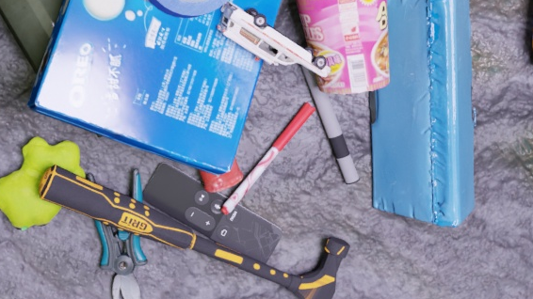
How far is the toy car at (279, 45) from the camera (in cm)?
80.2
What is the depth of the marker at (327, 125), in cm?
88.7
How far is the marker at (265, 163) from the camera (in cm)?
88.1
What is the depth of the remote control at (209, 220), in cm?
88.7
